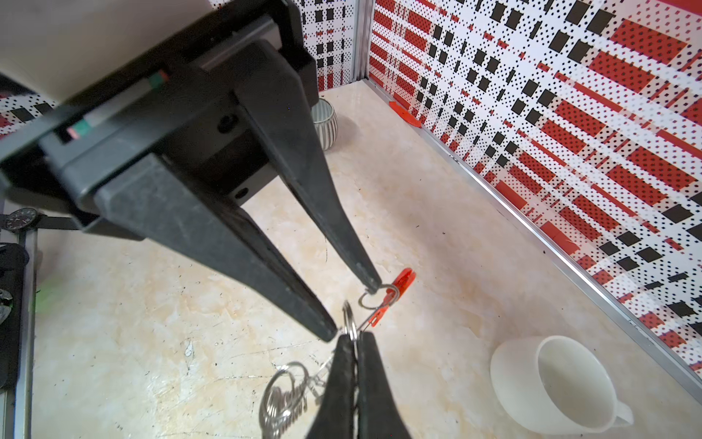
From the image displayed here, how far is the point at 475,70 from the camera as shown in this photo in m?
0.485

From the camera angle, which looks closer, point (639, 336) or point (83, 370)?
point (83, 370)

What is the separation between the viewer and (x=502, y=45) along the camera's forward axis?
0.427 meters

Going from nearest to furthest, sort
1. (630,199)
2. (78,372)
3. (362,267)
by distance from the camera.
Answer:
1. (362,267)
2. (78,372)
3. (630,199)

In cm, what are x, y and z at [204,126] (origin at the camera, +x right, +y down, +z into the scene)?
(-4.7, -2.6, 7.7)

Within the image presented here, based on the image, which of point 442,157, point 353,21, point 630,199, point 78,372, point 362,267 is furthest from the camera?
point 353,21

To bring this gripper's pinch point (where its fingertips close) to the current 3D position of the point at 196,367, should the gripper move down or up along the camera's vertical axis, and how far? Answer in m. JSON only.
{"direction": "down", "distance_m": 0.129}

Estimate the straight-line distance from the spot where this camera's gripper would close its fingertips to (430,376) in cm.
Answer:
29.1

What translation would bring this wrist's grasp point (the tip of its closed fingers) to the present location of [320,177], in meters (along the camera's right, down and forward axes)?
(-0.011, -0.063, -0.009)

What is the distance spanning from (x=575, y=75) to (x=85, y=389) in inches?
29.55

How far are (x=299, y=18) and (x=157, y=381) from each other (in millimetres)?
394

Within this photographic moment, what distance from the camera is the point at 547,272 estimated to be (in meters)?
0.420

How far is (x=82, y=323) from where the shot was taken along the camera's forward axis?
322 millimetres

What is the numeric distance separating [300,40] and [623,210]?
52.8 centimetres

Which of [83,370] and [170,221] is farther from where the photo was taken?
[83,370]

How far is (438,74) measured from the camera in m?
0.554

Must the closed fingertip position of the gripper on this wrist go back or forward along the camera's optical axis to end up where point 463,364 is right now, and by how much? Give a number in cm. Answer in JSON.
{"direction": "forward", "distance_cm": 24.0}

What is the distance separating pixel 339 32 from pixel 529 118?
499 millimetres

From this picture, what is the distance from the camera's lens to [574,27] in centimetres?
34.3

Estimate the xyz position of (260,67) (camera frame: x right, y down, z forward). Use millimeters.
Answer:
(-30, -44, 78)

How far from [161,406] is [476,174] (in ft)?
2.134

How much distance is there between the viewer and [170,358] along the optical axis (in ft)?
1.016

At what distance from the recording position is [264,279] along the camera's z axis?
0.081 metres

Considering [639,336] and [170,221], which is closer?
[170,221]

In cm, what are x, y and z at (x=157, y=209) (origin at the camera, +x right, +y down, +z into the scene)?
(-5.7, -0.1, 7.0)

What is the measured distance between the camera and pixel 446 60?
52.4 centimetres

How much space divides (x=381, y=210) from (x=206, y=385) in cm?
34.7
